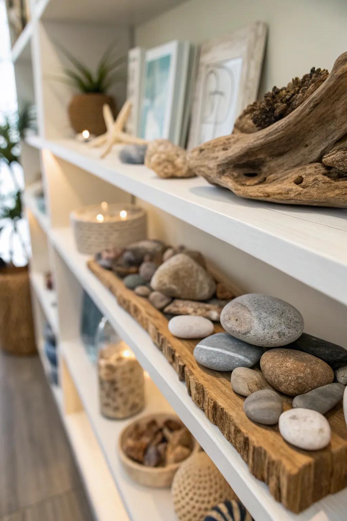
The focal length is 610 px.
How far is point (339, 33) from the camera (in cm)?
75.2
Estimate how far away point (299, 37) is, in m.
0.806
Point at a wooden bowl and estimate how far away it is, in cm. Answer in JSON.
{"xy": [151, 472], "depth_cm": 100.5}
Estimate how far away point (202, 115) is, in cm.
96.7
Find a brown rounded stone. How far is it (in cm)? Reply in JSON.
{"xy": [294, 371], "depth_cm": 70.7}
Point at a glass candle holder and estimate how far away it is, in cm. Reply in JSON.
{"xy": [117, 375], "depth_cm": 117.0}
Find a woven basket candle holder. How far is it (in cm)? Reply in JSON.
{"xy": [107, 226], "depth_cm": 116.4}
